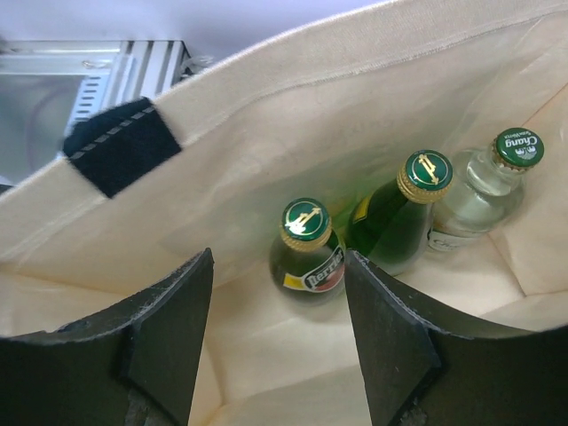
Q: In this photo, which edge of the dark green bottle cap seen at 519,148 faces toward the green-capped bottle seen at 389,225: right or left?
A: left
Q: If x runs from the photo's left edge rightward, is the green-capped bottle seen at 389,225's x minus the dark green bottle cap seen at 519,148's x negative?
A: yes
